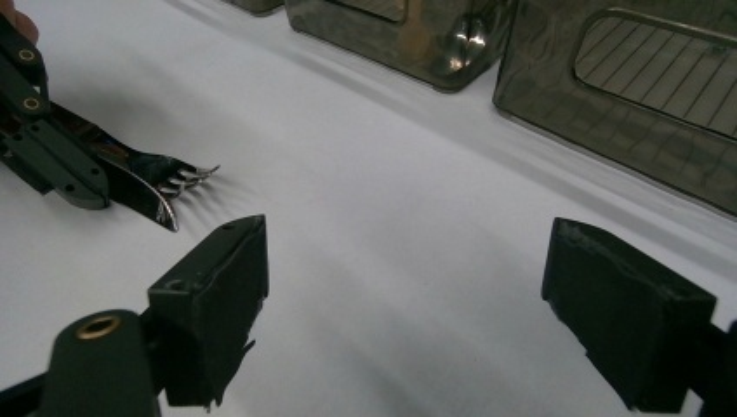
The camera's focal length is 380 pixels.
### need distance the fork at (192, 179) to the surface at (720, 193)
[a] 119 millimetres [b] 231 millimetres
[b]

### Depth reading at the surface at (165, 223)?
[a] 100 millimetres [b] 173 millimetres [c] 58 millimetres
[b]

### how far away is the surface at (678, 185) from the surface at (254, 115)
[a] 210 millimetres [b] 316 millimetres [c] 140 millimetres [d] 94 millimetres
[a]

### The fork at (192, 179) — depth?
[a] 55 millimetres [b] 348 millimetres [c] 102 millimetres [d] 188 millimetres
[d]

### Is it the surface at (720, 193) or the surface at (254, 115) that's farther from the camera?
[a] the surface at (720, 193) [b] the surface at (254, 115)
[b]

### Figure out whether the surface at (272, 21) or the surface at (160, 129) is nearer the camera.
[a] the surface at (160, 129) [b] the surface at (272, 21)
[a]

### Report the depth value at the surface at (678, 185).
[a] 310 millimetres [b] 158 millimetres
[b]

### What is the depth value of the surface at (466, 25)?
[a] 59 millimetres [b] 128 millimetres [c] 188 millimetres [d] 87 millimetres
[c]

